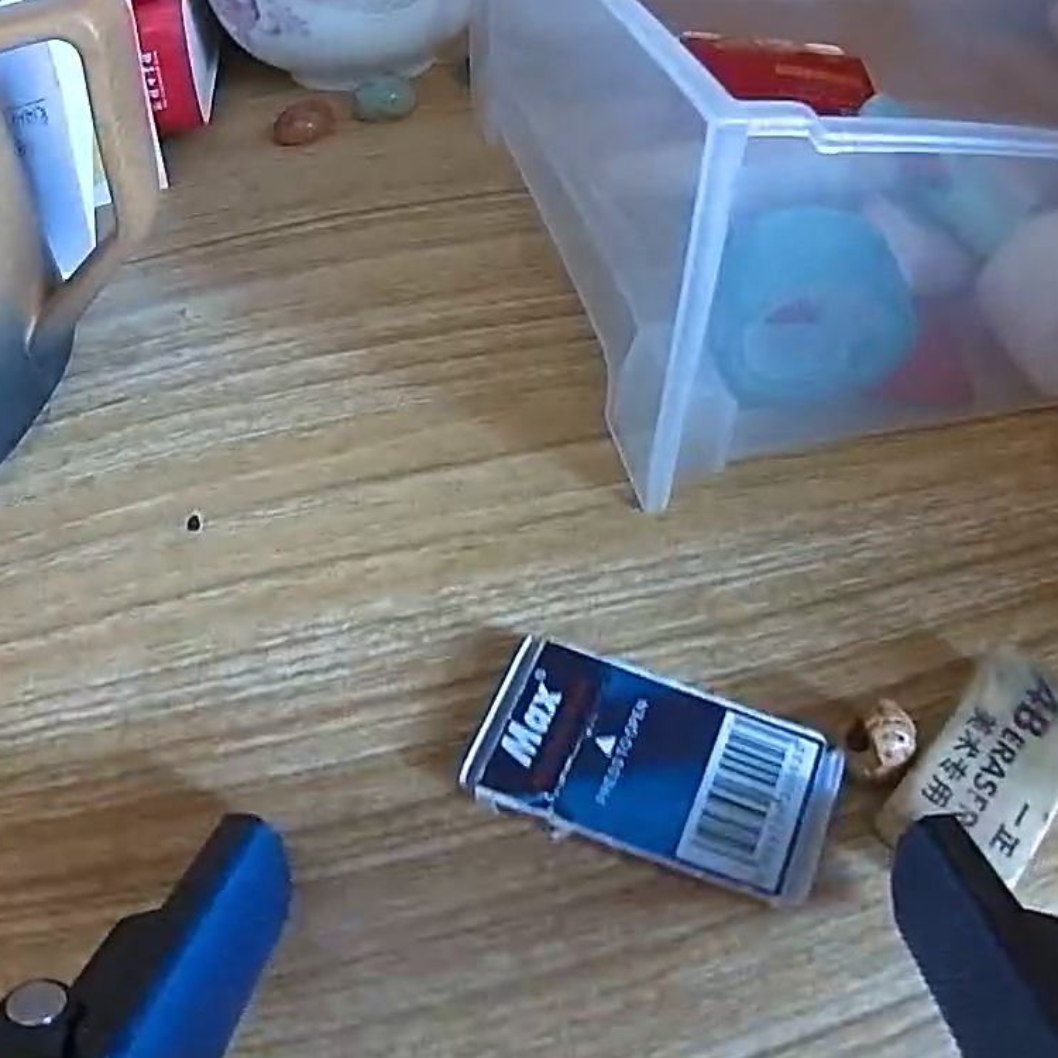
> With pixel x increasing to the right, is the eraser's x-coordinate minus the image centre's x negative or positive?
positive
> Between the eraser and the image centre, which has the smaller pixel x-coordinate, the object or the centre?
the centre
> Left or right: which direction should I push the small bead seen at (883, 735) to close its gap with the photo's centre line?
left
